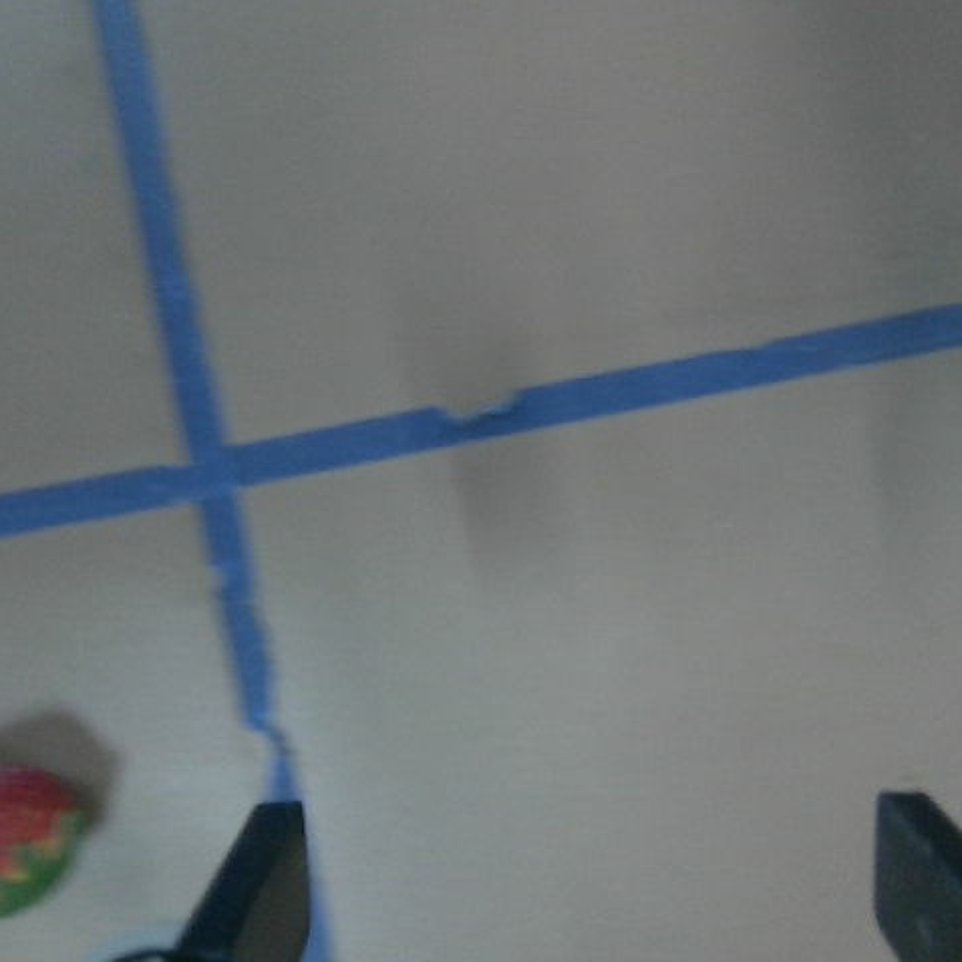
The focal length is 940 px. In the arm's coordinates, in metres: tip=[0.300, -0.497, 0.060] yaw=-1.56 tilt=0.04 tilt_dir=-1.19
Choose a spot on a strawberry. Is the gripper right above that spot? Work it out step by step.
Strawberry: pixel (3, 826)
Spot straight below the gripper: (558, 698)
Offset right in the image ≈ -0.121 m
Offset up in the image ≈ -0.017 m
Image right, in the arm's axes = (cos(yaw), sin(yaw)) = (cos(-1.56), sin(-1.56)) = (0.011, -1.000)
Image up, in the arm's axes = (-sin(yaw), cos(yaw)) = (1.000, 0.011)
Move = offset right × image right + offset up × image up = -0.121 × (0.011, -1.000) + (-0.017) × (1.000, 0.011) = (-0.018, 0.121) m
Goal = tip + move = (0.300, -0.497) + (-0.018, 0.121) = (0.282, -0.376) m
Length of the move = √((-0.018)² + 0.121²) = 0.122 m
Lined up (within 0.02 m)? 0.122 ≥ 0.02, so no
